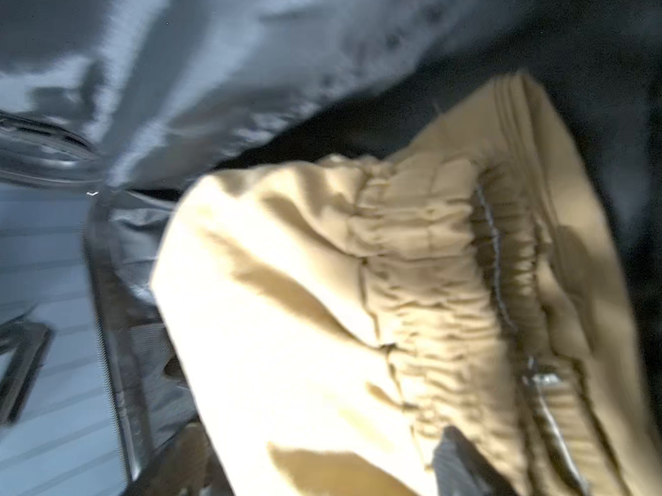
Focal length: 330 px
In gripper coordinates, how is the tan garment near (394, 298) offset from the fingertips?

Right 1.0 inches, up 1.1 inches and forward 1.1 inches.

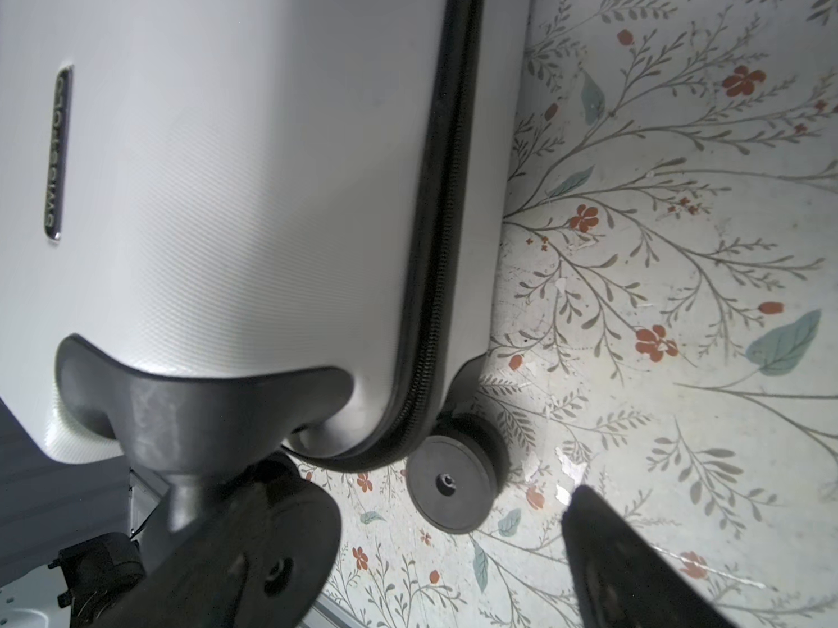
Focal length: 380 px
In gripper coordinates, how is the metal badge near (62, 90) offset from the fingertips?

Left 4.5 inches, up 3.4 inches and forward 3.1 inches.

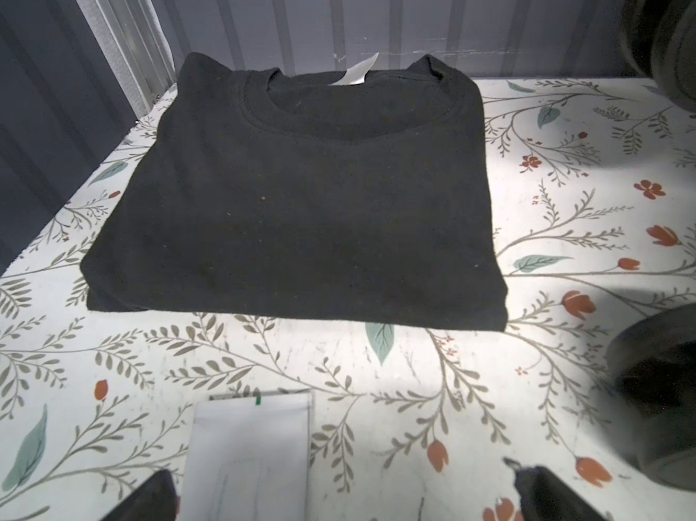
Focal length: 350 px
In gripper coordinates, how is the black garment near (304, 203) offset from the fingertips?

Left 0.9 inches, up 1.4 inches and forward 5.6 inches.

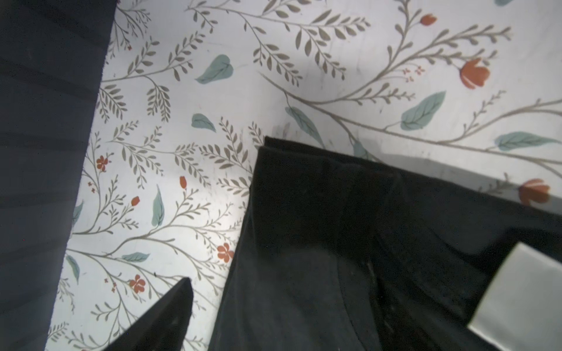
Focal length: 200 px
In gripper coordinates, how is the black garment near (340, 213) offset from the fingertips?

Right 1.4 inches, up 0.7 inches and forward 1.3 inches.

